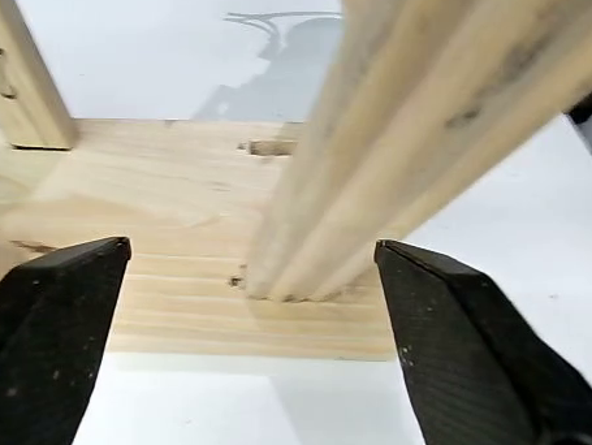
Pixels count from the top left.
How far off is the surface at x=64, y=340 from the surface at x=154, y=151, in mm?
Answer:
172
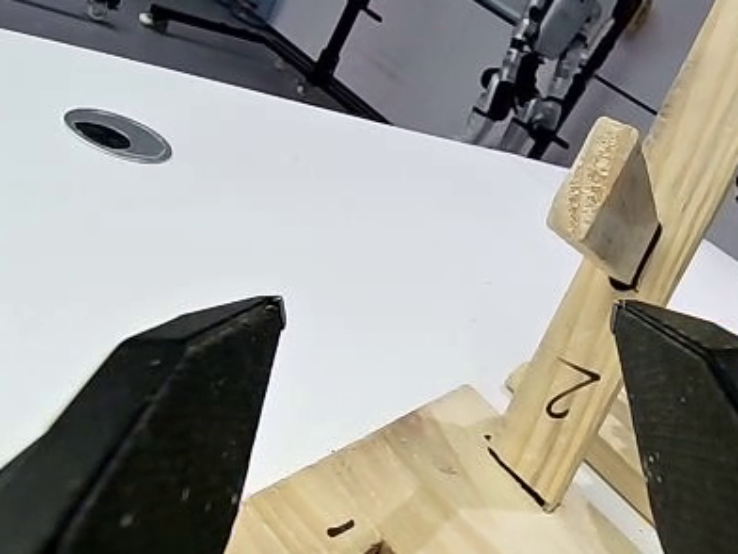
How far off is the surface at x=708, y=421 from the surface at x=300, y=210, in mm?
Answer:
366
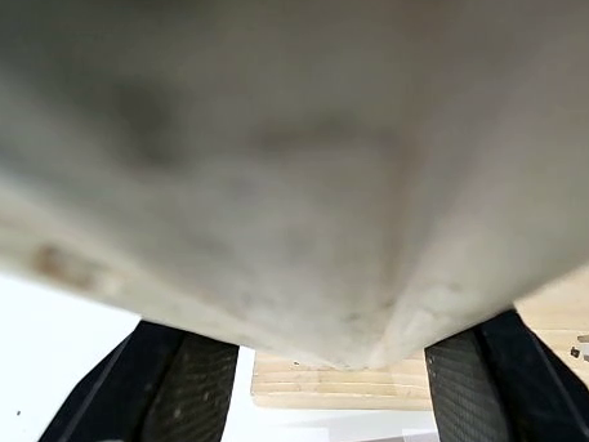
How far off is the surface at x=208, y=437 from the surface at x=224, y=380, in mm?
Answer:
10
